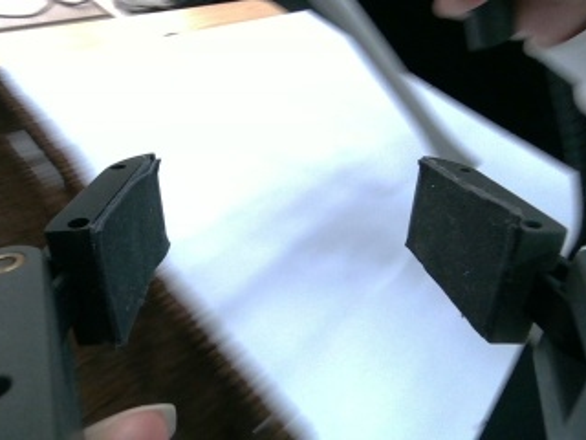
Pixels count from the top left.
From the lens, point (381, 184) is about 41.5 cm away.
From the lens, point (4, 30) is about 41.5 cm away.
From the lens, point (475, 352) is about 30.8 cm away.
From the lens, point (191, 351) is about 19.6 cm away.
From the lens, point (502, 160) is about 54.1 cm away.
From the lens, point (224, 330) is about 25.7 cm away.
